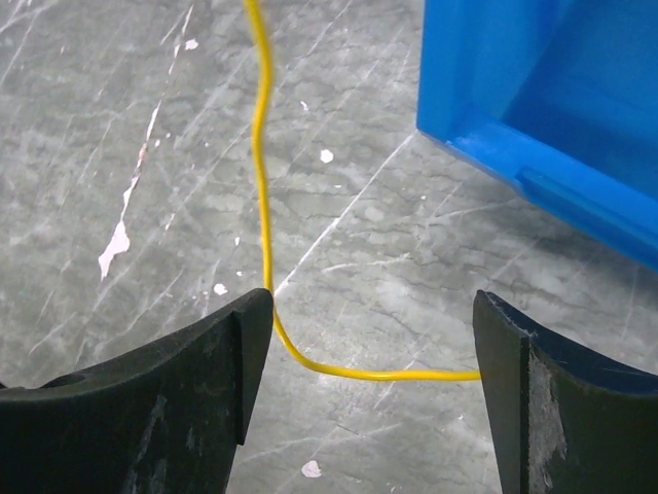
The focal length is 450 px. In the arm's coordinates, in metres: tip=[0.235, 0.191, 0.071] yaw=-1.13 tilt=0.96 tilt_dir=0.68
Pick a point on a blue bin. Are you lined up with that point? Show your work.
Blue bin: pixel (604, 220)
Going straight down, the gripper lands at: (422, 290)
Offset right in the picture ~ 0.073 m
Offset up in the picture ~ 0.025 m
Picture right, in the arm's axes = (cos(yaw), sin(yaw)) = (cos(-1.13), sin(-1.13)) = (0.427, -0.904)
Picture up, in the arm's axes = (-sin(yaw), cos(yaw)) = (0.904, 0.427)
Move = offset right * picture right + offset up * picture up = 0.073 * (0.427, -0.904) + 0.025 * (0.904, 0.427) = (0.054, -0.055) m
Target = tip + move = (0.235, 0.191) + (0.054, -0.055) = (0.289, 0.136) m
Length of the move = sqrt(0.054**2 + (-0.055)**2) = 0.077 m
Lined up (within 0.02 m)? 0.077 >= 0.02, so no
